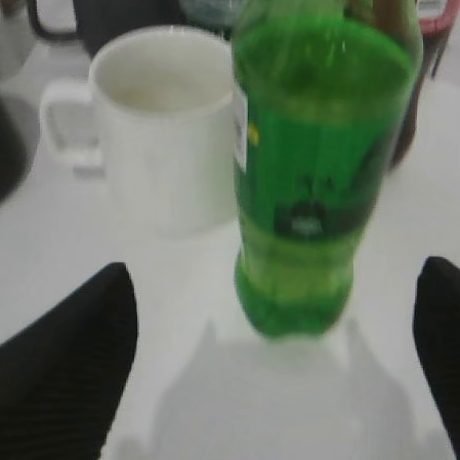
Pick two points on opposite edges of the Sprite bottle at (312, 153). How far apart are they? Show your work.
Physical size ~ 5.0 cm
Edges: (236, 153), (391, 153)
Size in the image = 391 - 236 = 155 px
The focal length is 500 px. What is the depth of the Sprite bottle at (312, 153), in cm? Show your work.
Depth = focal length * physical size / size in the image = 500 * 5.0 / 155 = 16.1 cm
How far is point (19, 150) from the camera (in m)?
0.305
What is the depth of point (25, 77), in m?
0.362
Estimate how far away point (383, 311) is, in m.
0.259
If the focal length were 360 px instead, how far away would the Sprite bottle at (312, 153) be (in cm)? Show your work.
Depth = focal length * physical size / size in the image = 360 * 5.0 / 155 = 11.6 cm
